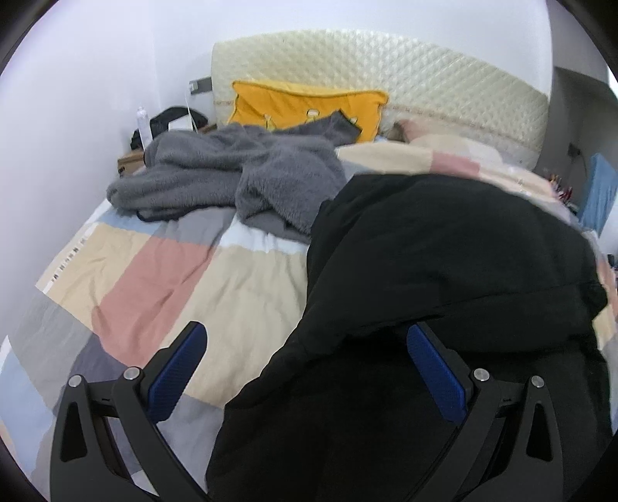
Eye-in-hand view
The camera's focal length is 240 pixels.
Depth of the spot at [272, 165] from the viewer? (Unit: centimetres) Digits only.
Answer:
38.2
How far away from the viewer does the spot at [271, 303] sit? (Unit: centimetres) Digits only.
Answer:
28.3
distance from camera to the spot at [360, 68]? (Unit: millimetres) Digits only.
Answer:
741
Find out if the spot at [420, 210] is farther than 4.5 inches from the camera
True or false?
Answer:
True
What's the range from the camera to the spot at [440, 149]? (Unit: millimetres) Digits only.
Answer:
648
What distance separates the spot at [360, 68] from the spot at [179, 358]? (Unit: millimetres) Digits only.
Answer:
1081
